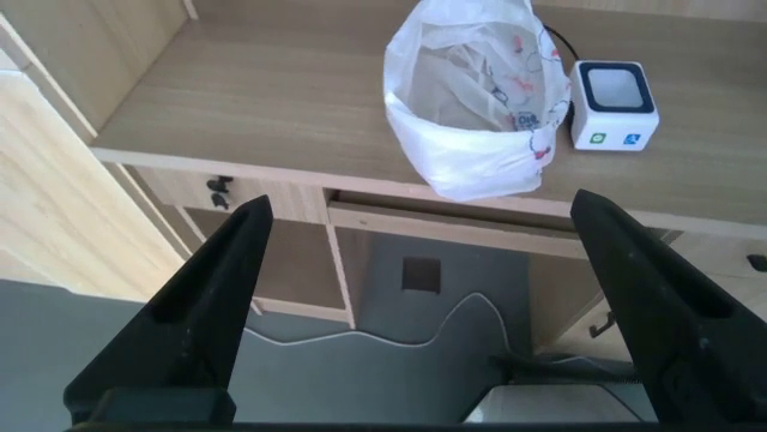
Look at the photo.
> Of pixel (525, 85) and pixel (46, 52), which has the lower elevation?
pixel (525, 85)
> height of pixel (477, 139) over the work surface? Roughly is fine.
0.10 m
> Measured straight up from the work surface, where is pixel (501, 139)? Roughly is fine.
0.10 m
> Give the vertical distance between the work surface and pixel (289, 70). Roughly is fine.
0.00 m
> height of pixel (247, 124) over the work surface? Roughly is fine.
0.00 m
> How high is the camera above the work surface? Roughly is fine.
0.39 m
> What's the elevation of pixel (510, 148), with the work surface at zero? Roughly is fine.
0.08 m
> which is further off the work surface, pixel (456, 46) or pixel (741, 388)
pixel (741, 388)
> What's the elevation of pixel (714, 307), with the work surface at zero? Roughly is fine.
0.31 m
